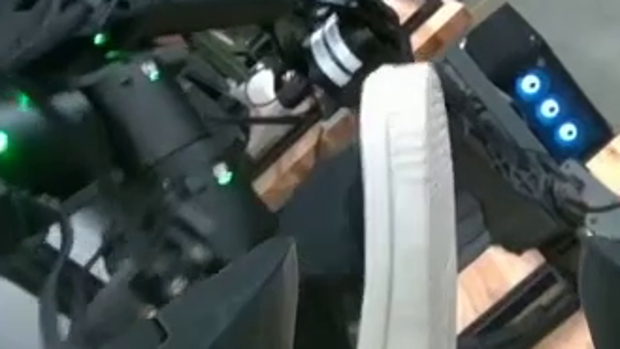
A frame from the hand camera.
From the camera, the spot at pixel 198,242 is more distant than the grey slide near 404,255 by 4 cm.
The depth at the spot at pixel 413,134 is 22 cm.
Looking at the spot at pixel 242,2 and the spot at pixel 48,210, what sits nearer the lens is the spot at pixel 48,210.
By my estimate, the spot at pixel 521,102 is 196 cm from the camera.
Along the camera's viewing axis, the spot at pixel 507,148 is 57 cm out.
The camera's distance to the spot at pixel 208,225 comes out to 26 cm.
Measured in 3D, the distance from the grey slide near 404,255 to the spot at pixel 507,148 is 39 cm.
